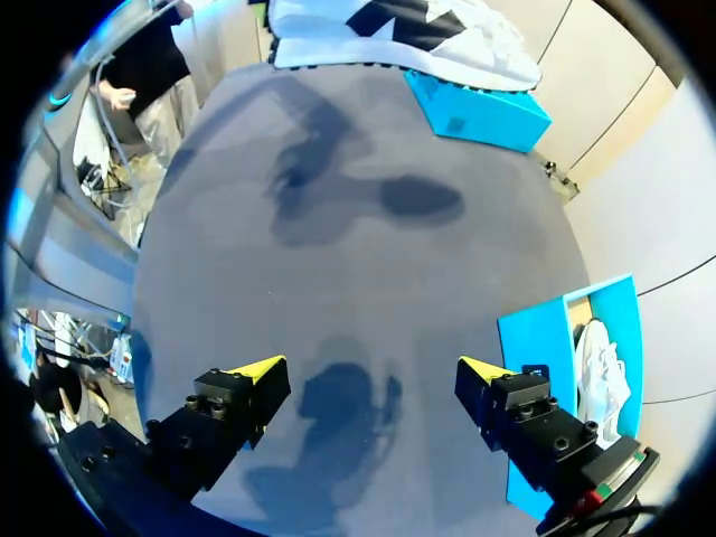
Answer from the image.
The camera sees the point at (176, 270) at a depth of 29.4 cm.
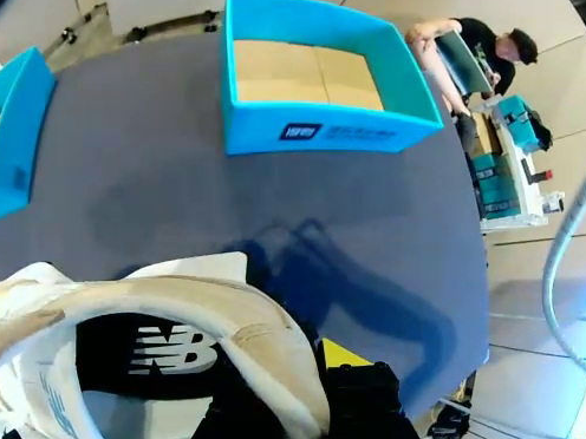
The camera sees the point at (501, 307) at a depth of 133.0 cm.
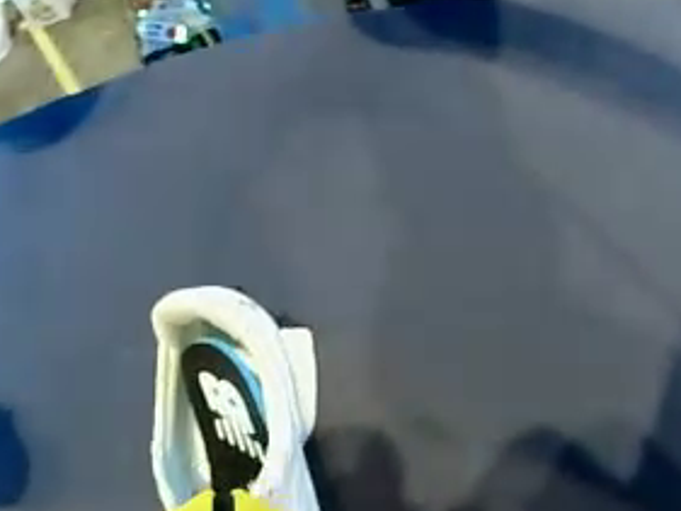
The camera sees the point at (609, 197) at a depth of 37.7 cm.
